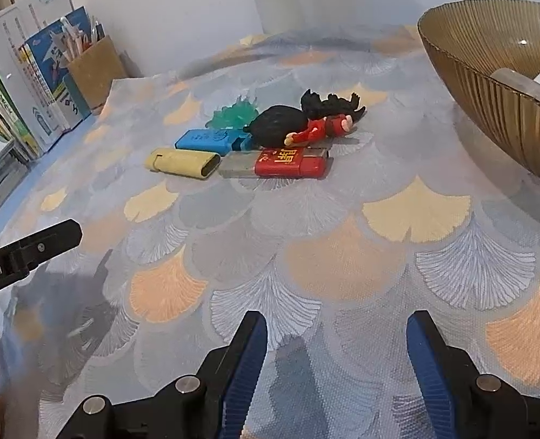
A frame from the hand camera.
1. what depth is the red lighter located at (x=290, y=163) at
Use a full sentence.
From the look of it, the red lighter located at (x=290, y=163) is 20.6cm from the camera.
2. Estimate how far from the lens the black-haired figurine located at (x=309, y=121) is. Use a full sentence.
The black-haired figurine located at (x=309, y=121) has a depth from the camera of 22.3cm.
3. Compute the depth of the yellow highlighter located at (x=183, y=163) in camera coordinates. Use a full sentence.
The yellow highlighter located at (x=183, y=163) sits 25.3cm from the camera.
